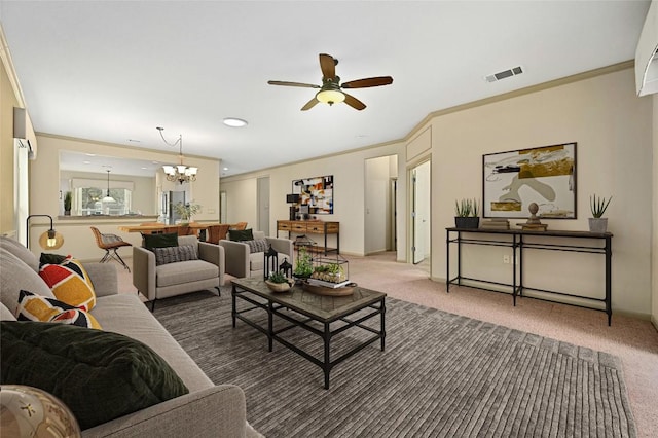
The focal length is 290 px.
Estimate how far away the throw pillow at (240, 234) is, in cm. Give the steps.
Edge pixels: (228, 236), (253, 234)
True span ≈ 39.7 cm
Apparent span = √((253 − 228)² + (236 − 234)²) = 25 px
Distance = focal length × true span ÷ apparent span = 290 × 39.7 ÷ 25 = 460.5 cm
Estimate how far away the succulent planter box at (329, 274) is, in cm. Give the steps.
Edge pixels: (308, 280), (350, 280)
True span ≈ 33.4 cm
Apparent span = 350 − 308 = 42 px
Distance = focal length × true span ÷ apparent span = 290 × 33.4 ÷ 42 = 230.6 cm
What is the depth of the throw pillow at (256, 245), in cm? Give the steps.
Edge pixels: (249, 247), (267, 244)
True span ≈ 29.0 cm
Apparent span = √((267 − 249)² + (247 − 244)²) = 18 px
Distance = focal length × true span ÷ apparent span = 290 × 29.0 ÷ 18 = 467.2 cm
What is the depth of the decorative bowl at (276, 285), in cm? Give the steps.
Edge pixels: (265, 283), (290, 286)
True span ≈ 19.8 cm
Apparent span = √((290 − 265)² + (286 − 283)²) = 25 px
Distance = focal length × true span ÷ apparent span = 290 × 19.8 ÷ 25 = 229.7 cm
